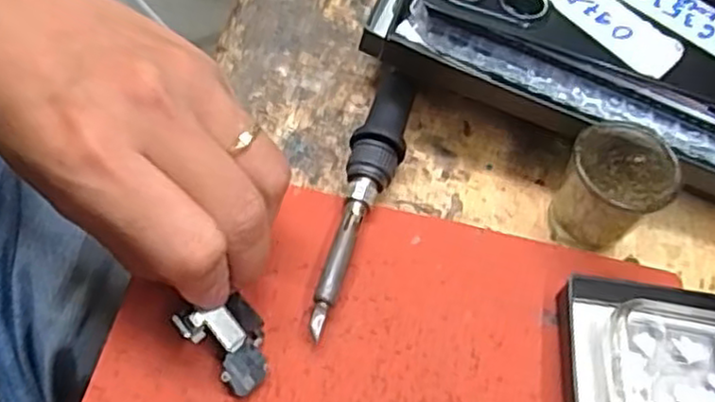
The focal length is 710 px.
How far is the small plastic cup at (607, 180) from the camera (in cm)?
27.0
